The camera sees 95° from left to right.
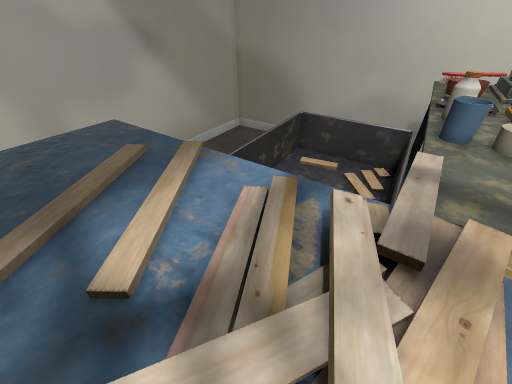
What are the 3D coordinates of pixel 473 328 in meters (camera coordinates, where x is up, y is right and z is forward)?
(-0.132, 0.211, 0.228)

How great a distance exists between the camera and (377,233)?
35.6 cm

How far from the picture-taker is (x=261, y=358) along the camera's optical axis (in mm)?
192

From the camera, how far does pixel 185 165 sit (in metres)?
0.529

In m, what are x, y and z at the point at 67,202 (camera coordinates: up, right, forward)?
(-0.019, -0.335, 0.418)

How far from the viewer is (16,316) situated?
269mm

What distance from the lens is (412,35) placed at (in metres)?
1.809

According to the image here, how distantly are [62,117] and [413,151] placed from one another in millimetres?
2372

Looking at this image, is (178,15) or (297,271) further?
(178,15)

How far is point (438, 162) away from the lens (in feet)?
1.762

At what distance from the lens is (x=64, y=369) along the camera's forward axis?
22.7 centimetres

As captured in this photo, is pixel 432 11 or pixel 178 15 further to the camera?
pixel 178 15

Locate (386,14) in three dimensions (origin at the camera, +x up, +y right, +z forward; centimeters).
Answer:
(138.4, 101.7, 183.3)

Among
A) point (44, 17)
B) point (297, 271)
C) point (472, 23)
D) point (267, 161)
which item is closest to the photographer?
point (297, 271)

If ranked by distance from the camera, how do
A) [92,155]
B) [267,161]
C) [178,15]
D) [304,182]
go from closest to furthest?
[304,182]
[92,155]
[267,161]
[178,15]

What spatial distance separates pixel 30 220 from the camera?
379 millimetres

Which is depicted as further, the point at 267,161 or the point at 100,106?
the point at 100,106

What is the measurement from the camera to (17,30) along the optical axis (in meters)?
1.249

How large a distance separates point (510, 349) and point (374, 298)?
0.157 meters

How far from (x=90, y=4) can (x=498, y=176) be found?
7.081 feet

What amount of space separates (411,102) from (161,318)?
2440 mm

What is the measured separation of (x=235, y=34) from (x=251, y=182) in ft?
8.865

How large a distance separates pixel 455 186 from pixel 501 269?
264 mm
